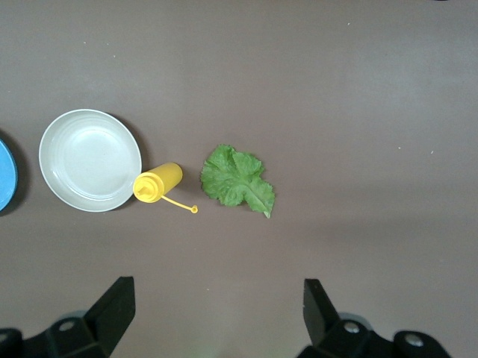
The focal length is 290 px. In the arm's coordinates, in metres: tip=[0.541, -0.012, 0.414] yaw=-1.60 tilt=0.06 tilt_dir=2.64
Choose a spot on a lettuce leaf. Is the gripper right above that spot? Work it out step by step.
Lettuce leaf: pixel (238, 180)
Going straight down, the gripper lands at: (238, 176)
Error right in the image ≈ 0.000 m
Error up in the image ≈ -0.009 m
Image right, in the arm's axes = (cos(yaw), sin(yaw)) = (cos(-1.60), sin(-1.60)) = (-0.029, -1.000)
Image up, in the arm's axes = (-sin(yaw), cos(yaw)) = (1.000, -0.029)
Move = error right × image right + error up × image up = 0.000 × (-0.029, -1.000) + (-0.009) × (1.000, -0.029) = (-0.009, 0.000) m
Goal = tip + move = (0.541, -0.012) + (-0.009, 0.000) = (0.532, -0.012) m
Length of the move = √((-0.009)² + 0.000²) = 0.009 m
Lined up (within 0.02 m)? 0.009 < 0.02, so yes
